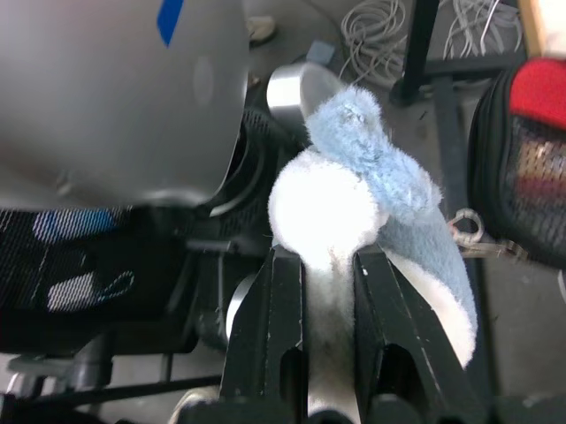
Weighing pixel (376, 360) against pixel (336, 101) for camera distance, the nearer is pixel (376, 360).
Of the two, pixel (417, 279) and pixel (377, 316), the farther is pixel (417, 279).
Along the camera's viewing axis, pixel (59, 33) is 4 inches out.
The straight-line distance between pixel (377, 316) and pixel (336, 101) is 2 inches.
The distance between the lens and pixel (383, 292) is 3 inches.
